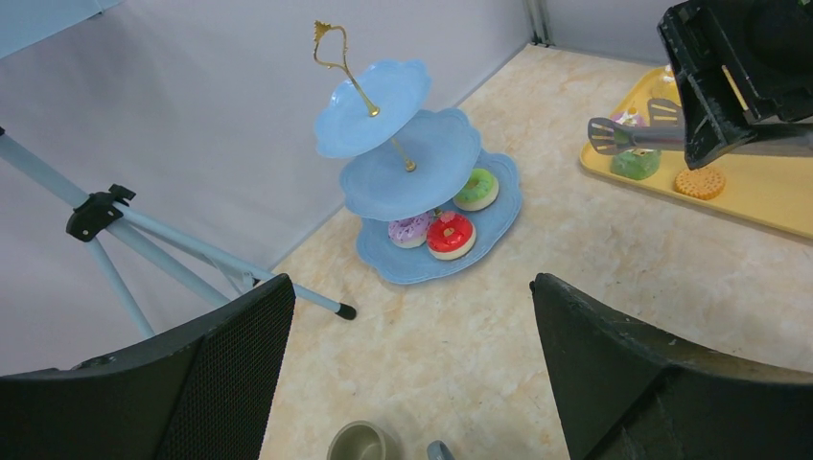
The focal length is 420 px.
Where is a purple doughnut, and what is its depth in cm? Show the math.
Pixel: (407, 229)
Edges: (388, 234), (430, 223)
Apparent size = sqrt((430 - 388)**2 + (234 - 223)**2) = 43 px
Physical size ~ 6.3 cm
Distance from the camera = focal length * physical size / apparent size = 420 * 6.3 / 43 = 61.5 cm
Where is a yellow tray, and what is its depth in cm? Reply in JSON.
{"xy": [766, 196], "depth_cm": 43.9}
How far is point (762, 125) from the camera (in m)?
0.260
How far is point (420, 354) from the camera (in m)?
0.502
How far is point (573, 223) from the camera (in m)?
0.524
